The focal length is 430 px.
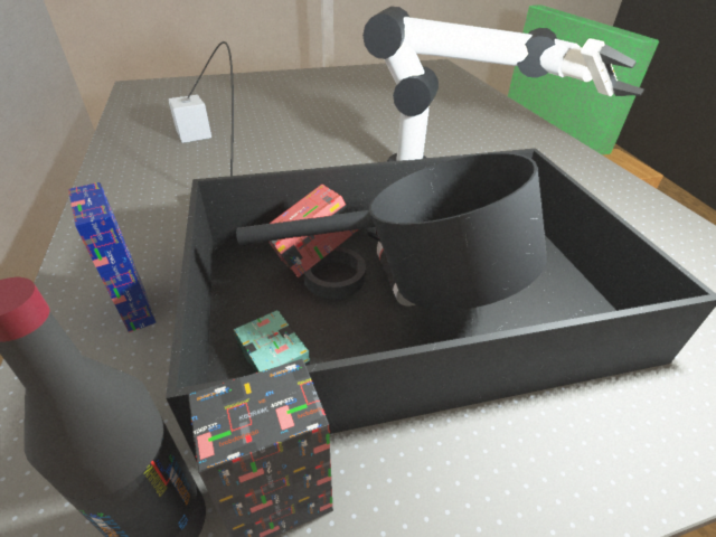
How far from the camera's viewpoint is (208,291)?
628 millimetres

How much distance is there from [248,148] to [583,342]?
0.844 meters

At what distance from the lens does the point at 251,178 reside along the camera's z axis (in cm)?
68.5

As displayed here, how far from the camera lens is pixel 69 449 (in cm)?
25.7

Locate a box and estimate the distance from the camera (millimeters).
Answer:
(111, 255), 512 millimeters

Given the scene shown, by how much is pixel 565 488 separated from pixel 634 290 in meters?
0.303

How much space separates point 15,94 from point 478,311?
1.100 meters

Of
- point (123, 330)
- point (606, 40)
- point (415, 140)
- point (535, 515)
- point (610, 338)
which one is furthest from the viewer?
point (606, 40)

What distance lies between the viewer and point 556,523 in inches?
16.40

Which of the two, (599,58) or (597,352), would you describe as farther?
(599,58)

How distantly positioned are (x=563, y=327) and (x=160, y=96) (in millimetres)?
1303

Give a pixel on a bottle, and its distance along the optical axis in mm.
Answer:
[94, 429], 262 mm

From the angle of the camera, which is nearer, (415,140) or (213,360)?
(213,360)

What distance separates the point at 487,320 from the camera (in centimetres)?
61.4

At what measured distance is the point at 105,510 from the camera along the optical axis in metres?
0.299

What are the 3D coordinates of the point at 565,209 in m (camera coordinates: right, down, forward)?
(0.346, -0.098, 0.713)

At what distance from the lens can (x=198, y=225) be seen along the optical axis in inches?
24.37

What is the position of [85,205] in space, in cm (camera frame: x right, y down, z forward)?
(-31.9, -7.4, 50.2)

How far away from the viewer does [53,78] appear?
1194mm
